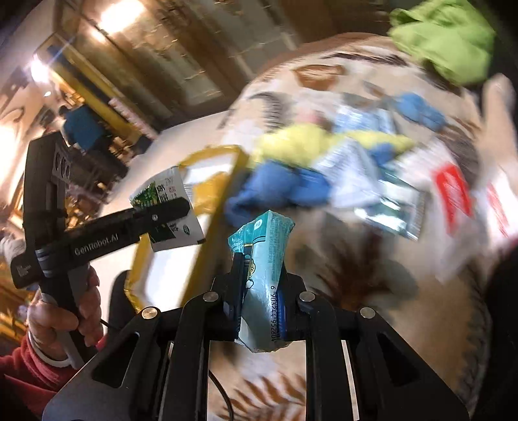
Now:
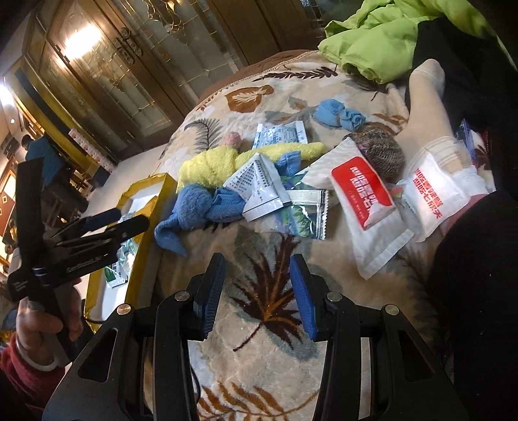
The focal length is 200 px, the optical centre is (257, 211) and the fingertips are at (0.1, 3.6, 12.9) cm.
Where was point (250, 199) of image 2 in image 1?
[341, 186]
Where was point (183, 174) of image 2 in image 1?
[263, 149]
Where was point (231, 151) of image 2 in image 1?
[318, 131]
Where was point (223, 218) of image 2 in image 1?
[308, 201]
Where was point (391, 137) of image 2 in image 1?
[473, 148]
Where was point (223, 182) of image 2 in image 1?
[309, 163]
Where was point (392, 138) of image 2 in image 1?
[473, 148]
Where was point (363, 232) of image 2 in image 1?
[448, 238]
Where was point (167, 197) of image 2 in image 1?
[236, 171]
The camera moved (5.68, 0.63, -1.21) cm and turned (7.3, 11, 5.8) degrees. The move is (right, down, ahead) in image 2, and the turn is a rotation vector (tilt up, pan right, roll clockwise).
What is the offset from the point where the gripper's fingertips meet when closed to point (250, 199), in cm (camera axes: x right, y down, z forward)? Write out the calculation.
Same point in image 1: (341, 186)
Lens distortion: too large to triangulate
Depth by eye: about 22.7 cm
Right of the camera = (x - centre x) * depth / focal length = (250 - 257) * 22.7 / 200 = -0.8 cm
Down from the camera = (y - centre y) * depth / focal length = (199 - 211) * 22.7 / 200 = -1.4 cm
From the fingertips = (right, down, depth) - fingertips = (-0.8, -1.4, 22.7) - (0.1, 3.6, 12.9) = (-0.9, -5.0, 9.8) cm
Between the fingers? no
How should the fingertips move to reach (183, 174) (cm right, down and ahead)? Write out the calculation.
Same point in image 1: (263, 149)
Lens distortion: too large to triangulate
Depth by eye: about 26.3 cm
Right of the camera: about -10.4 cm
Down from the camera: about -5.2 cm
From the fingertips = (right, down, depth) - fingertips = (-10.4, -5.2, 26.3) - (0.1, 3.6, 12.9) = (-10.5, -8.8, 13.4) cm
Between the fingers? no
